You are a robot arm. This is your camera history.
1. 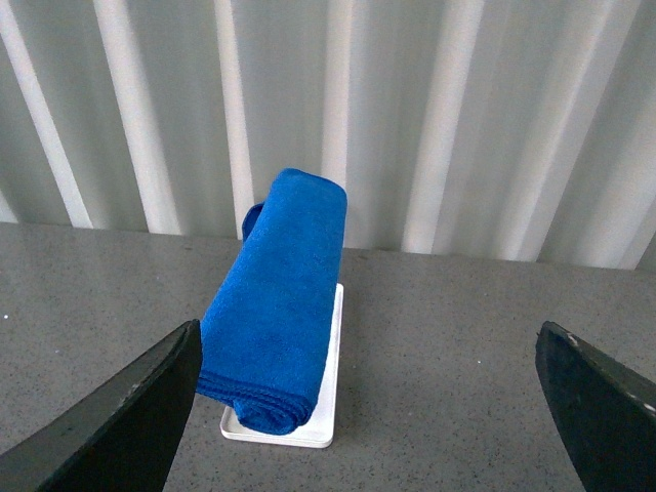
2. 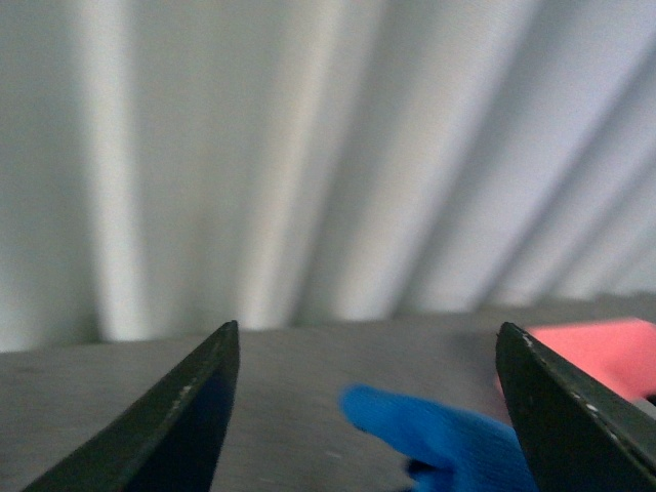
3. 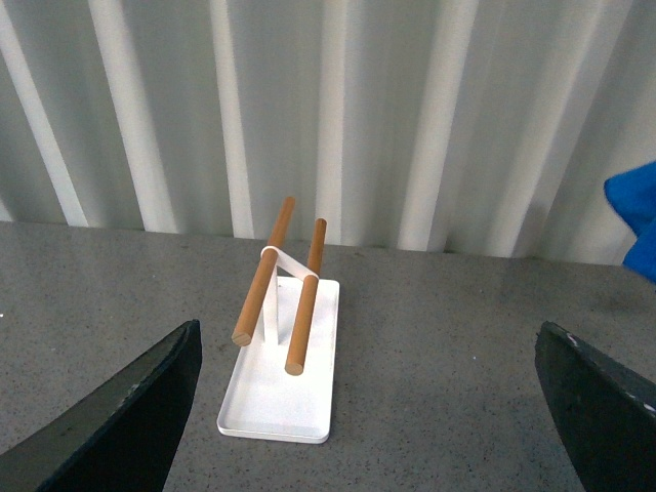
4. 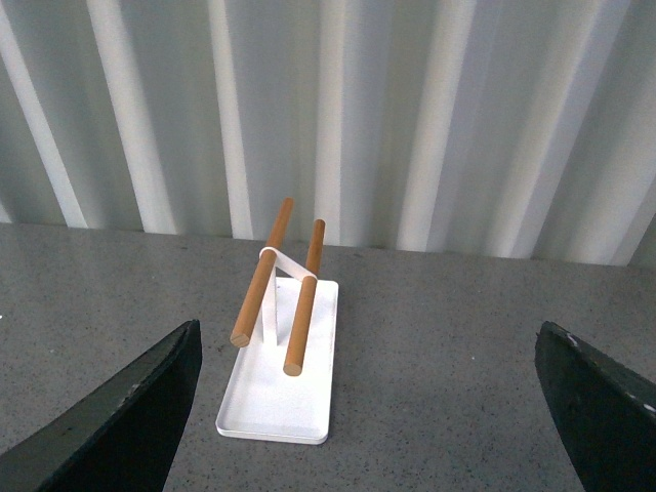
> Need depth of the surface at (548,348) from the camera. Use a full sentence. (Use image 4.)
The camera's distance to the surface at (548,348) comes out to 94 mm.
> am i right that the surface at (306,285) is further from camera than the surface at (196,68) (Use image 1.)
No.
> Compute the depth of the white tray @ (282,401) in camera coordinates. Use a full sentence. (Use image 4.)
Measured from the camera, the white tray @ (282,401) is 417 mm away.
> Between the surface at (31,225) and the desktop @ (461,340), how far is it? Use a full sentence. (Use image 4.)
Going straight from the desktop @ (461,340) to the surface at (31,225) covers 728 mm.
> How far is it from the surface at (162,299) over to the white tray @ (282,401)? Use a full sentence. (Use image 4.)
The surface at (162,299) and the white tray @ (282,401) are 237 mm apart.
